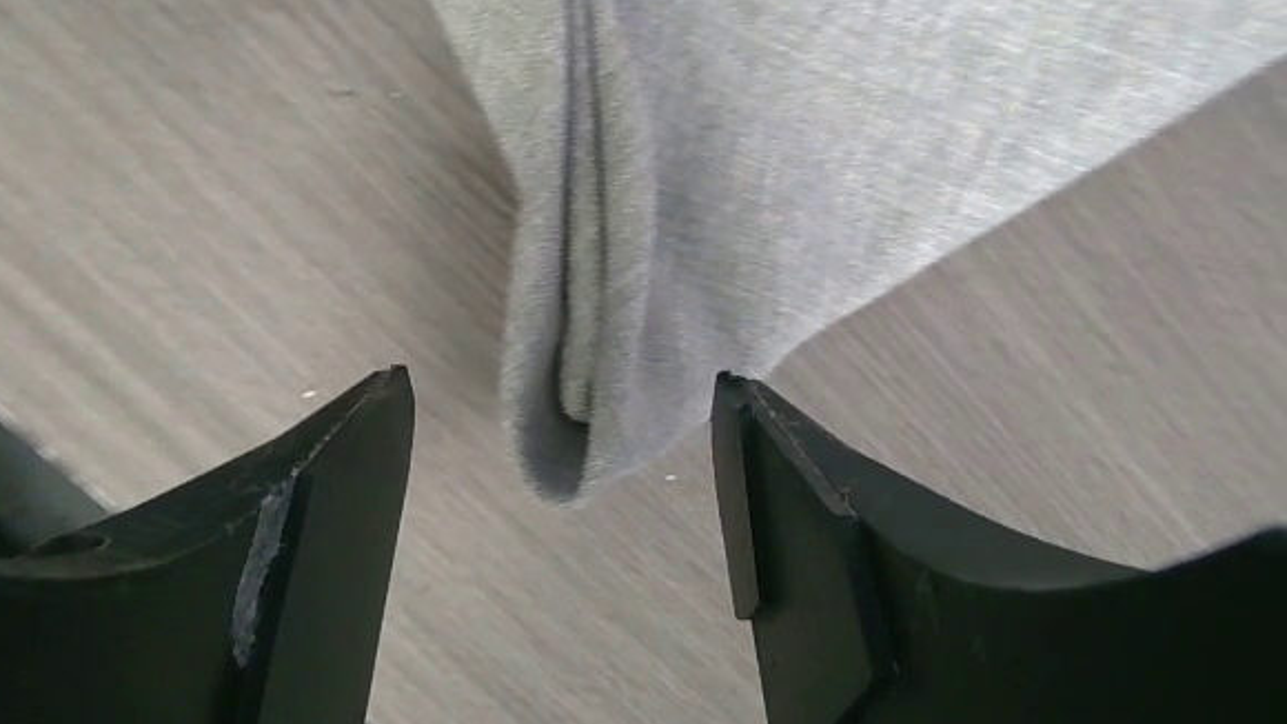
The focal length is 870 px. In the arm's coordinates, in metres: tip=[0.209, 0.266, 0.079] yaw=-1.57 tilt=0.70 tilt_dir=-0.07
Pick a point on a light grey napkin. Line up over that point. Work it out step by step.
Light grey napkin: at (791, 25)
Where the gripper would land: (557, 348)
Error right in the picture ≈ 0.054 m
Error up in the picture ≈ 0.071 m
Picture right, in the arm's axes = (cos(yaw), sin(yaw)) = (cos(-1.57), sin(-1.57)) = (0.001, -1.000)
Picture up, in the arm's axes = (-sin(yaw), cos(yaw)) = (1.000, 0.001)
Move = error right × picture right + error up × picture up = 0.054 × (0.001, -1.000) + 0.071 × (1.000, 0.001) = (0.071, -0.054) m
New position = tip + move = (0.209, 0.266) + (0.071, -0.054) = (0.280, 0.212) m
Length of the move = √(0.071² + (-0.054)²) = 0.089 m
Already lined up (within 0.02 m)? 0.089 ≥ 0.02, so no
